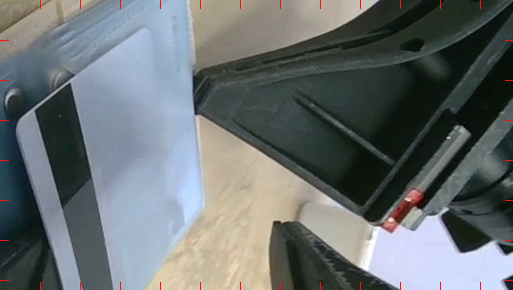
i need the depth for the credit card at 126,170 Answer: I'd say 6.0 inches.
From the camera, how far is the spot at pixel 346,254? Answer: Estimated at 17.8 inches.
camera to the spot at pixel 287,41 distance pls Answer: Close to 12.7 inches.
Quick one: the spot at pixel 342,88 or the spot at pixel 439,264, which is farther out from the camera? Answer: The spot at pixel 439,264 is deeper.
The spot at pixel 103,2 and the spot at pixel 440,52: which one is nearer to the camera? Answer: I'd say the spot at pixel 103,2.
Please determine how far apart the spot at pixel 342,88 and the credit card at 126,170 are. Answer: About 3.5 inches, straight-line.
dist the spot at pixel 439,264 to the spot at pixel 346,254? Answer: Roughly 9.5 inches in a straight line.
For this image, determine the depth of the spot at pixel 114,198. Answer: About 5.9 inches.
